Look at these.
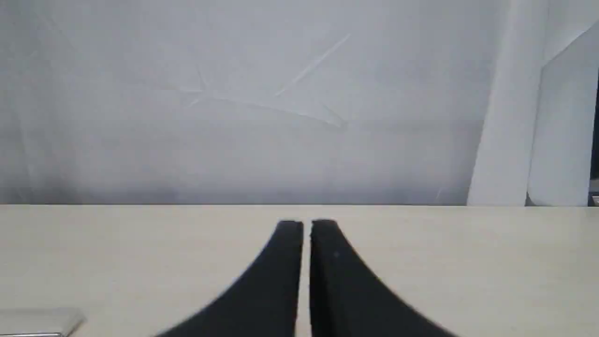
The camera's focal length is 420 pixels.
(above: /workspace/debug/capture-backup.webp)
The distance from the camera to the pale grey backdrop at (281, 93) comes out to 0.686 metres.
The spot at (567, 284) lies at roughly 0.490 metres from the camera.
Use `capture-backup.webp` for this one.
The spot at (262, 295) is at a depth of 0.076 metres.
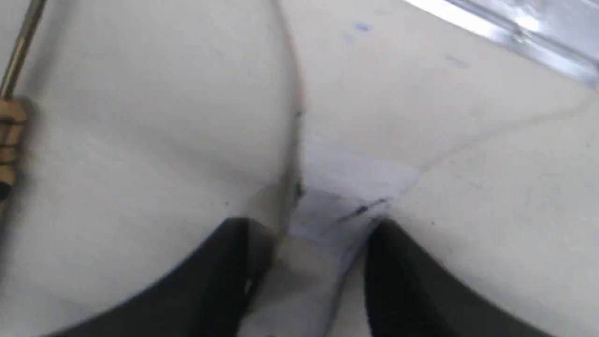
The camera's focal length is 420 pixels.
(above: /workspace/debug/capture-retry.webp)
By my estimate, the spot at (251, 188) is 0.110 metres from the camera.
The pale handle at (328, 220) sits 0.113 metres from the camera.
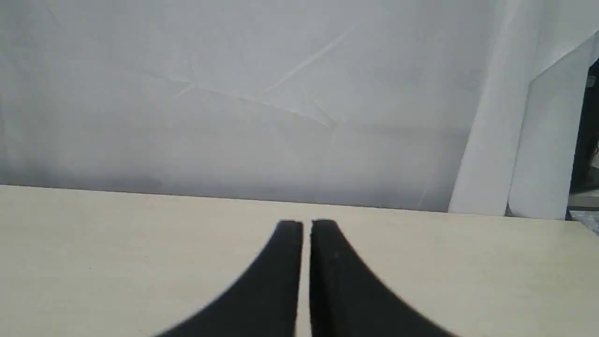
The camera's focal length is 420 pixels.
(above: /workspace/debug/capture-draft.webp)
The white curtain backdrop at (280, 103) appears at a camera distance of 0.689 metres.
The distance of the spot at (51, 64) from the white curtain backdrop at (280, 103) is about 0.370 metres.
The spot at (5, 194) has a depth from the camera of 0.656 metres.
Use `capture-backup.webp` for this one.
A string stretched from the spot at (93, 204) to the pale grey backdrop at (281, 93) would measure 0.367 metres.
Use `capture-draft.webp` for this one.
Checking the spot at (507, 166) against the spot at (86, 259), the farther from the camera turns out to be the spot at (507, 166).
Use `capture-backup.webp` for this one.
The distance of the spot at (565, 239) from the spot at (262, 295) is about 0.655 metres.
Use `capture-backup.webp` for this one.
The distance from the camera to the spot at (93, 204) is 0.708 metres.
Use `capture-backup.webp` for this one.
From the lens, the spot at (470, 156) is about 0.707 metres away.
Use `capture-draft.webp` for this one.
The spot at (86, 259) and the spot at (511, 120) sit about 0.631 metres from each other.
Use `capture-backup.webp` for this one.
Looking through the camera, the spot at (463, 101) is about 0.678 metres away.
